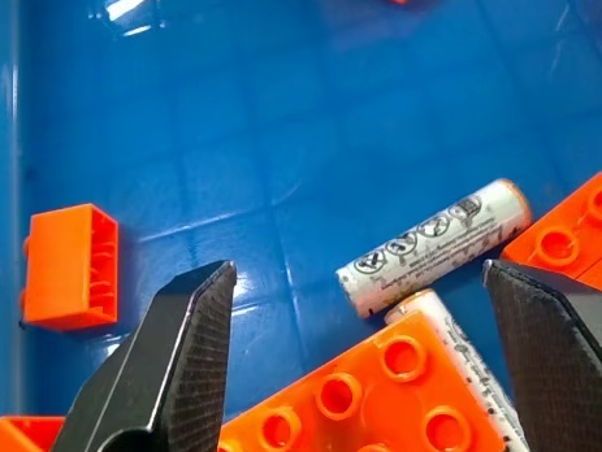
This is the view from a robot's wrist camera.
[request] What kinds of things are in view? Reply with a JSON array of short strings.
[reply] ["orange toy bricks", "white cylindrical batteries", "blue tray or bin", "dark gripper fingers"]
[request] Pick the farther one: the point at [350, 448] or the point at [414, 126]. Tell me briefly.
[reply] I'd go with the point at [414, 126].
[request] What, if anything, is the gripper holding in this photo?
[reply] The gripper's fingers are apart and it doesn't appear to be holding anything.
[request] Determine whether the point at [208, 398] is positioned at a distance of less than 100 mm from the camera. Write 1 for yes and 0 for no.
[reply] 1
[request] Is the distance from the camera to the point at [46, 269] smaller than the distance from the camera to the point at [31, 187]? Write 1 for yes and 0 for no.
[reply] 1
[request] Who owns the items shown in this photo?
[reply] The photo doesn't show who owns them, so I can't tell.
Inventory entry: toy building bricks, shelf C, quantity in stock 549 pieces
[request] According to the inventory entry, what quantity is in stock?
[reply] 549 pieces
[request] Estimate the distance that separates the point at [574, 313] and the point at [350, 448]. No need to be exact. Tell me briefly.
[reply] Close to 53 mm.
